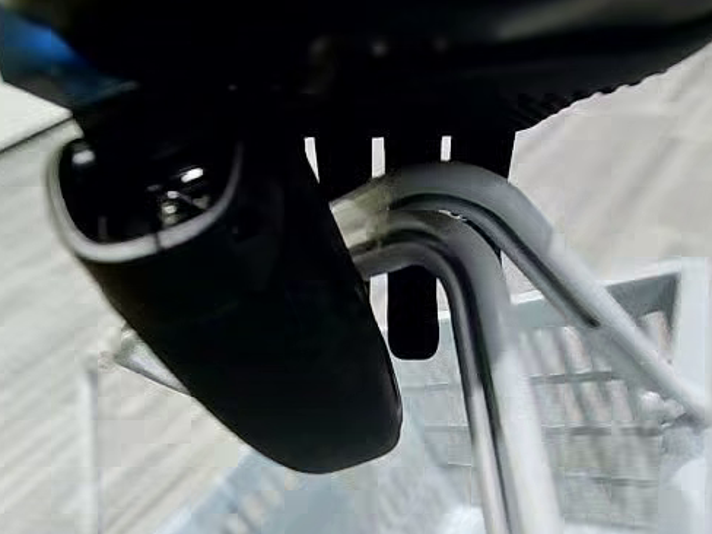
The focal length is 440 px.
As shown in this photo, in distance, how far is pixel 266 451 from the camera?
0.274ft

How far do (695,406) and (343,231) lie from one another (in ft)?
0.709

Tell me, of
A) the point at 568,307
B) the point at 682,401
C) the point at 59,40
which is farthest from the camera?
the point at 682,401

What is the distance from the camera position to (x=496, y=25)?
0.168 feet

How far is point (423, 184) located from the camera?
0.301ft

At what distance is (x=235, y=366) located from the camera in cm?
6.6

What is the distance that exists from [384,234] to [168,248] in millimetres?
46

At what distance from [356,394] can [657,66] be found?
0.068 m

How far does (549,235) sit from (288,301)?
6.8 cm

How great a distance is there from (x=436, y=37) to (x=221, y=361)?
5.2 cm

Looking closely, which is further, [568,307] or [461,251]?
[568,307]

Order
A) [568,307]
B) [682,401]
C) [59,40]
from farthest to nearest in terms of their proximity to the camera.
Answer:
[682,401] > [568,307] > [59,40]

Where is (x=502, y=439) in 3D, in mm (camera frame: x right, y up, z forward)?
(30, -36, 89)

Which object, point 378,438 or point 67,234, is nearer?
point 67,234

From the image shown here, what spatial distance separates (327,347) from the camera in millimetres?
69

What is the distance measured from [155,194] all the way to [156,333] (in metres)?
0.019

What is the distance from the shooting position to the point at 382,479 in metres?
0.395

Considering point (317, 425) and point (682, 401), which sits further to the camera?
point (682, 401)

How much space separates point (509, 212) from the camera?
92 millimetres

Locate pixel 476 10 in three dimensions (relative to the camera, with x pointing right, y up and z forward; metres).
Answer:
(0.014, 0.029, 0.049)

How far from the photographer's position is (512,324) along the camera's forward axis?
9.6 cm

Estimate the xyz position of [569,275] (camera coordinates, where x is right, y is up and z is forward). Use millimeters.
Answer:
(56, -2, 113)

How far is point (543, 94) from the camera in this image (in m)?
0.062
